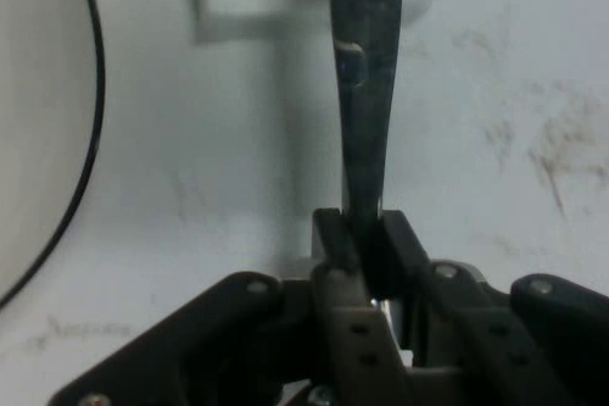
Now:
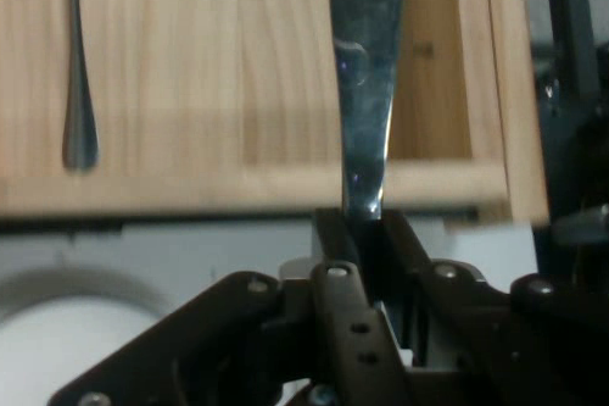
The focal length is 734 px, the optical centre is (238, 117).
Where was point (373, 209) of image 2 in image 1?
moved
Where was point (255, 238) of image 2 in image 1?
out of view
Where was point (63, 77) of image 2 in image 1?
out of view
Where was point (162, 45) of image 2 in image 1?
out of view
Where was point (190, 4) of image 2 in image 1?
out of view
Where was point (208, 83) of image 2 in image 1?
out of view
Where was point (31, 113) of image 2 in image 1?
out of view
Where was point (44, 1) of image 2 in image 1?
out of view
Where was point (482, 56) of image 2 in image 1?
out of view
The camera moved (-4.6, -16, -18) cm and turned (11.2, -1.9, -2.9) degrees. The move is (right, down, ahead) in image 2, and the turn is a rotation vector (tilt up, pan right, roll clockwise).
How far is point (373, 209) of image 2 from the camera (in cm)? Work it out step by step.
Match in image 1: it moved, so can't triangulate
Depth ≈ 17.2 cm
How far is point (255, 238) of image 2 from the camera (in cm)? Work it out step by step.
Match in image 1: out of view, so can't triangulate
Depth ≈ 42.3 cm
